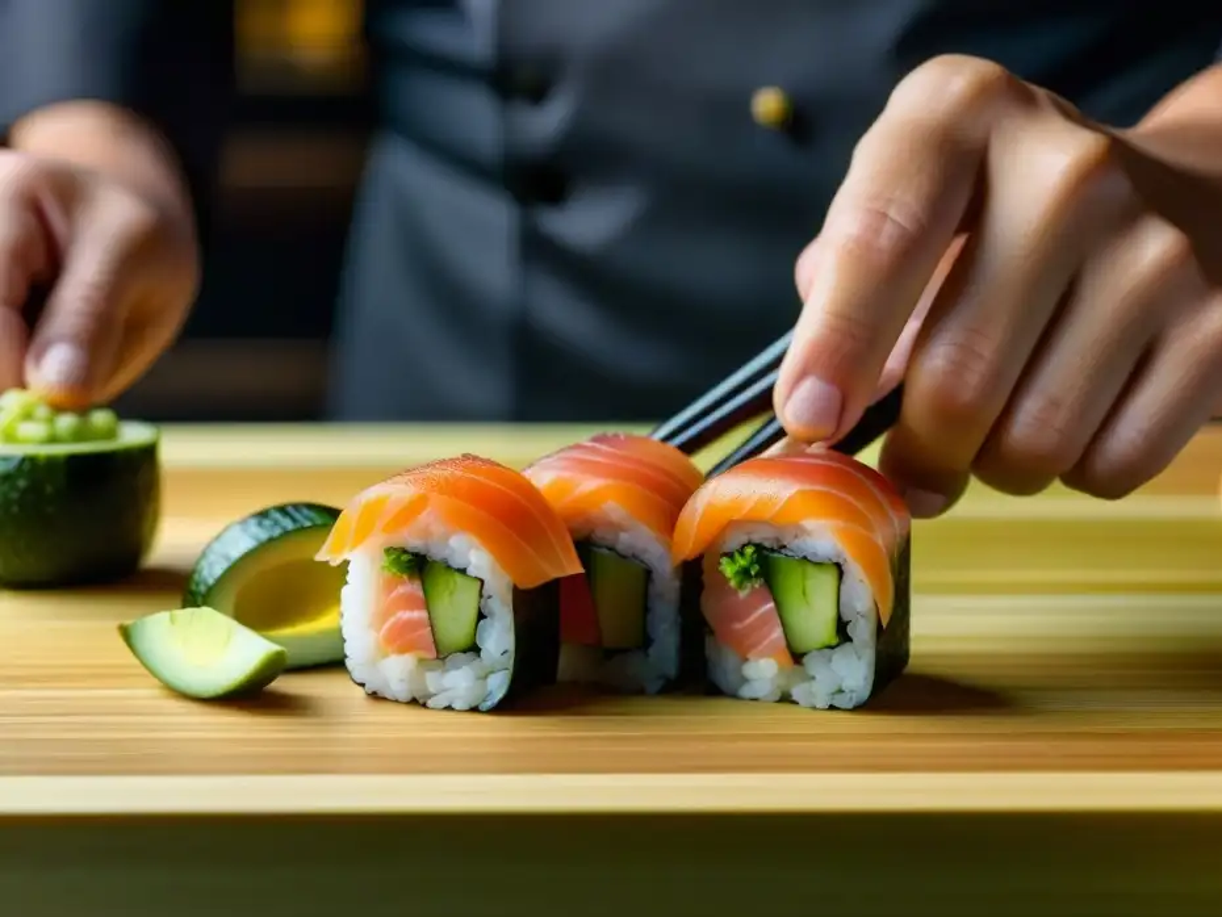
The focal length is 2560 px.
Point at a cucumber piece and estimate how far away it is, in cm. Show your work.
Pixel: (276, 581)
Endpoints: (227, 526), (343, 658)
Apparent size = √((343 - 227)² + (658 - 526)²) = 176 px
True size ≈ 3.6 cm
Distance = focal length × true size / apparent size = 2560 × 3.6 / 176 = 52.4 cm
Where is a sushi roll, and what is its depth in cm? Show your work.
Pixel: (452, 583)
Endpoints: (444, 708), (457, 457)
Apparent size = √((457 - 444)² + (708 - 457)²) = 251 px
True size ≈ 4.8 cm
Distance = focal length × true size / apparent size = 2560 × 4.8 / 251 = 49.0 cm
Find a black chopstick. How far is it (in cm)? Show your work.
Pixel: (844, 444)
Endpoints: (707, 472), (900, 413)
Apparent size = √((900 - 707)² + (472 - 413)²) = 202 px
True size ≈ 4.1 cm
Distance = focal length × true size / apparent size = 2560 × 4.1 / 202 = 52.0 cm
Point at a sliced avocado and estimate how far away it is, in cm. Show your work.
Pixel: (204, 653)
Endpoints: (117, 629), (281, 671)
Apparent size = √((281 - 117)² + (671 - 629)²) = 169 px
True size ≈ 3.3 cm
Distance = focal length × true size / apparent size = 2560 × 3.3 / 169 = 50.0 cm
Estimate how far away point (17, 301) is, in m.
0.583
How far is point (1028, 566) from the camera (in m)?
0.586
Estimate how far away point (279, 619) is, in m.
0.529
